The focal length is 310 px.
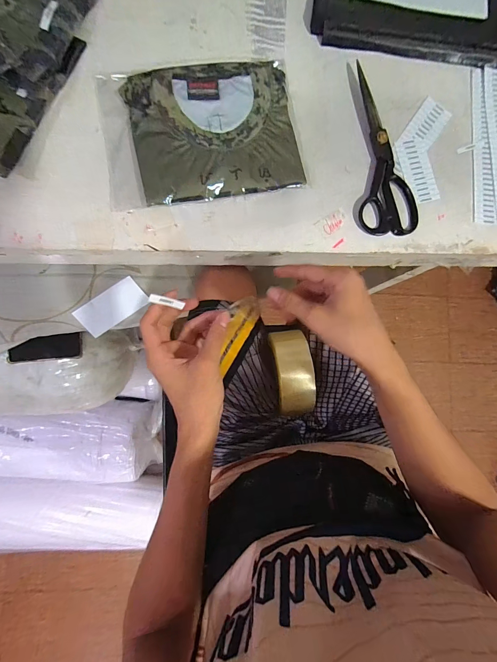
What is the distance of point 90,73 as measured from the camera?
15.78 inches

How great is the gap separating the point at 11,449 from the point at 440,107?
136.9 centimetres

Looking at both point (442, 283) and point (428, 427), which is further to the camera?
point (442, 283)

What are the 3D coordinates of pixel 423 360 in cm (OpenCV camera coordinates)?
(77.0, 12.8, 134.8)

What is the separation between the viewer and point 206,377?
29.0 centimetres

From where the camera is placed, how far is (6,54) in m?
0.346

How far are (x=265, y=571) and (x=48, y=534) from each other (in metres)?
1.129

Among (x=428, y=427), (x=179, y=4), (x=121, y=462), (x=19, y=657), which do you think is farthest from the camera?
(x=19, y=657)

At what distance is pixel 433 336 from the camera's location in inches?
53.18

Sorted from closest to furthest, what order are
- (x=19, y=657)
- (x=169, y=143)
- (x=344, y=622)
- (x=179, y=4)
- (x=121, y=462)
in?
(x=344, y=622) < (x=169, y=143) < (x=179, y=4) < (x=121, y=462) < (x=19, y=657)

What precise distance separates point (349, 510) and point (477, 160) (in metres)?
0.515

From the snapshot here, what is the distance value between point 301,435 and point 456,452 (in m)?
0.193

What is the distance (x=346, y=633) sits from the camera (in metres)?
0.213

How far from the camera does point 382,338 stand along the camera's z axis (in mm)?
287

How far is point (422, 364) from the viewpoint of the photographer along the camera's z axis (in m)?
1.348

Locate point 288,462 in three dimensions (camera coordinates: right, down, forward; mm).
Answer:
(53, 174, 404)

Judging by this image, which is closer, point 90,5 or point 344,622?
point 344,622

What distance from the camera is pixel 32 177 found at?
0.383 meters

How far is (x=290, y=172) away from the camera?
1.307 feet

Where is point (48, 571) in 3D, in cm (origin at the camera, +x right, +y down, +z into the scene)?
(-76.9, 92.7, 117.8)

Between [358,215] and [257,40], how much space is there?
0.934ft

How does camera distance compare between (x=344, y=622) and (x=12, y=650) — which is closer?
(x=344, y=622)

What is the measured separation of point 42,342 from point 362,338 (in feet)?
2.417
